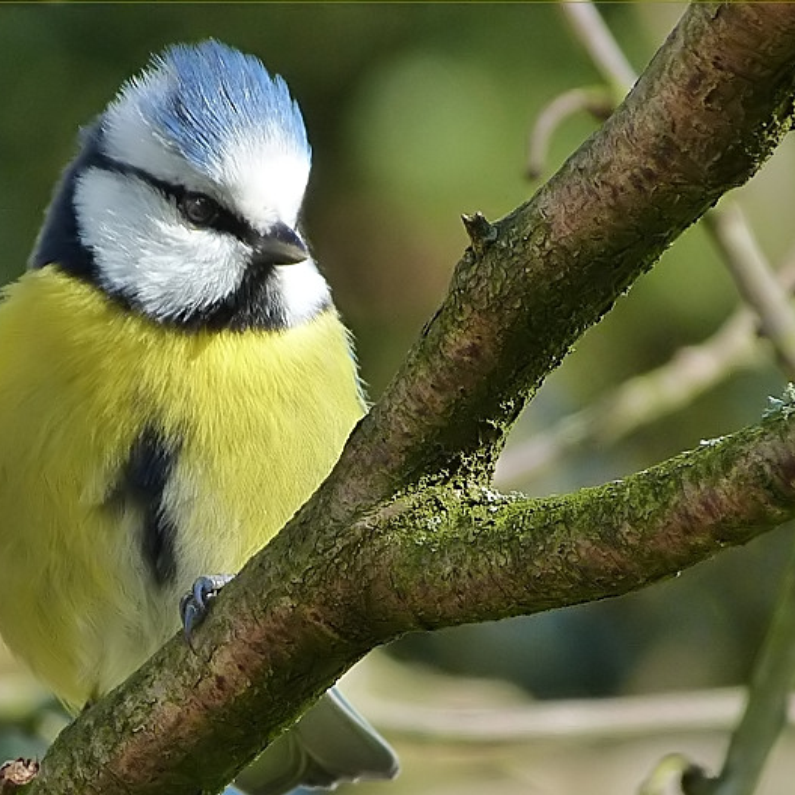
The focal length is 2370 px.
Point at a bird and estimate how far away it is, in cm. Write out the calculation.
Pixel: (160, 395)
Edge pixels: (184, 45), (238, 786)
Apparent size = √((238 - 184)² + (786 - 45)²) = 743 px
Real size ≈ 10.5 cm
Distance from the camera = focal length × real size / apparent size = 2370 × 10.5 / 743 = 33.5 cm
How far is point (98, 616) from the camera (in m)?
0.34
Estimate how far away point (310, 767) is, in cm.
35.4
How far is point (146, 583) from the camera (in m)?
0.33
